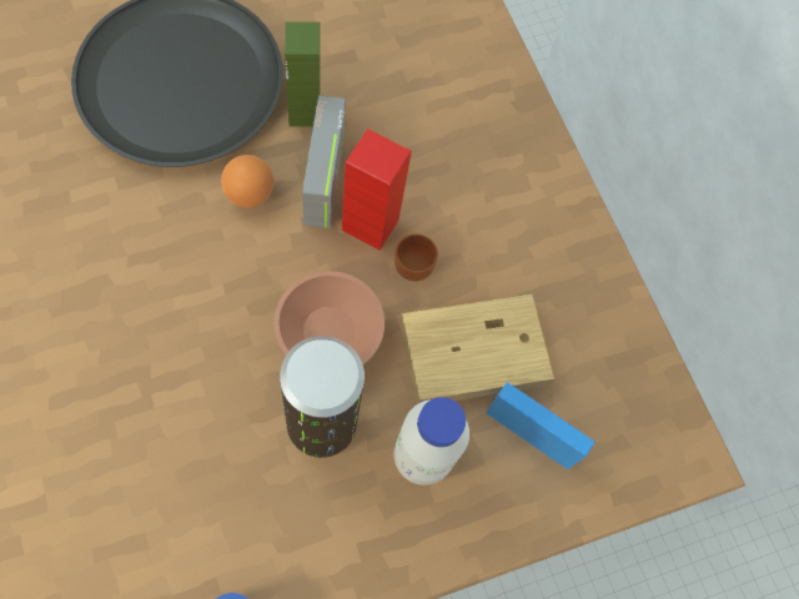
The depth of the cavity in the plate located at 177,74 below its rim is 1 cm.
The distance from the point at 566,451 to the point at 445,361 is 11 cm.
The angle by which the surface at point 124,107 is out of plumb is 90 degrees.
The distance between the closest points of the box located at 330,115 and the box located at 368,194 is 1 cm.
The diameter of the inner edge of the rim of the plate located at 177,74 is 18 cm.
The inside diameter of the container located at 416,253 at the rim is 3 cm.
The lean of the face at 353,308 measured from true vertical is 45 degrees.
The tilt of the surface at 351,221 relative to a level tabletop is 90 degrees.
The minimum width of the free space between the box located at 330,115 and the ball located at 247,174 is 3 cm.
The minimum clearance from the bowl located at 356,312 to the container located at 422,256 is 3 cm.
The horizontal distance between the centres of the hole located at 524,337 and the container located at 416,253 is 11 cm.
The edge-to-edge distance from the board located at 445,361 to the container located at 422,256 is 3 cm.
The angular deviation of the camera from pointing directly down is 22 degrees.
